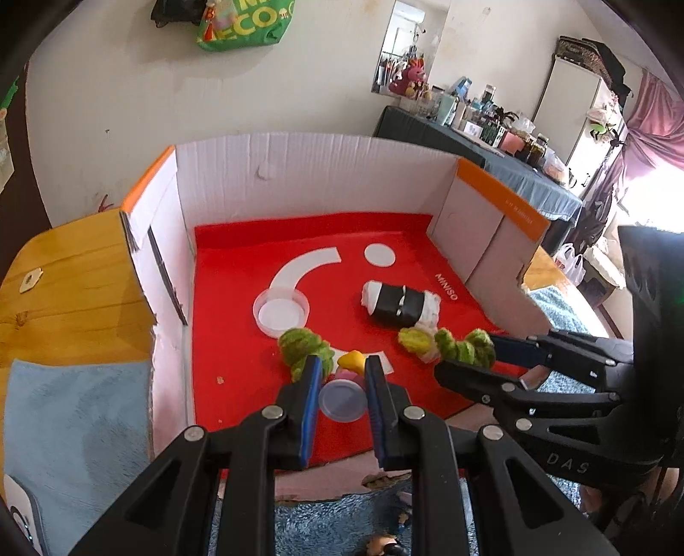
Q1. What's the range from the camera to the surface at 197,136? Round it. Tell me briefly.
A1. Somewhere near 34 inches.

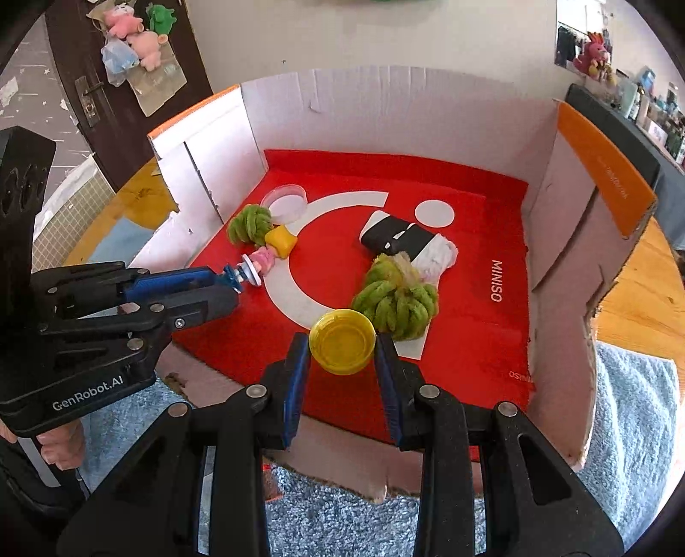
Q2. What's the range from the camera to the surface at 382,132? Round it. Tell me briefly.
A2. Somewhere near 8 inches.

